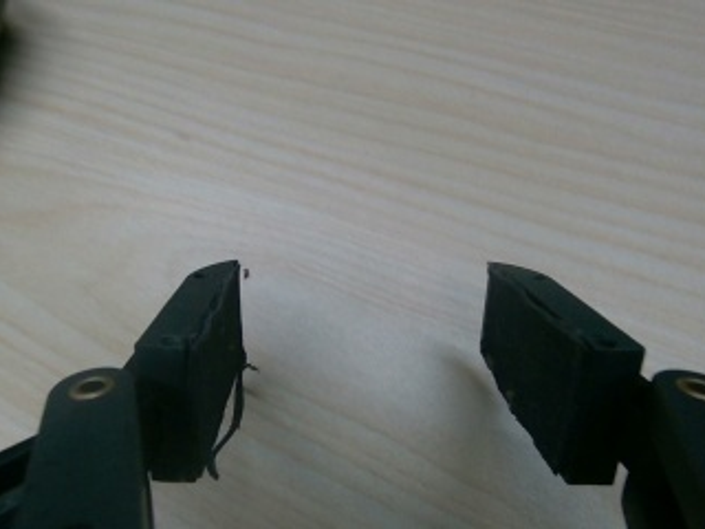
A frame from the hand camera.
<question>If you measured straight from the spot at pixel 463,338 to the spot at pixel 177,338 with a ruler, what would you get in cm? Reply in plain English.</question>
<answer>Roughly 7.5 cm in a straight line.</answer>
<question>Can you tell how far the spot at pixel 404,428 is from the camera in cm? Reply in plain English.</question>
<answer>Close to 10.8 cm.</answer>
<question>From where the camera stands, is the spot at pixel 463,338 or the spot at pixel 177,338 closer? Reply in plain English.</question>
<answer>The spot at pixel 177,338, I think.</answer>
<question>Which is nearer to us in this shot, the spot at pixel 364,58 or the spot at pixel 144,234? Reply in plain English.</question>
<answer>The spot at pixel 144,234 is closest.</answer>
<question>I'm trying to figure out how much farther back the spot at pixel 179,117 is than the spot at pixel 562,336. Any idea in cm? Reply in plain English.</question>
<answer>Something like 8.8 cm.</answer>
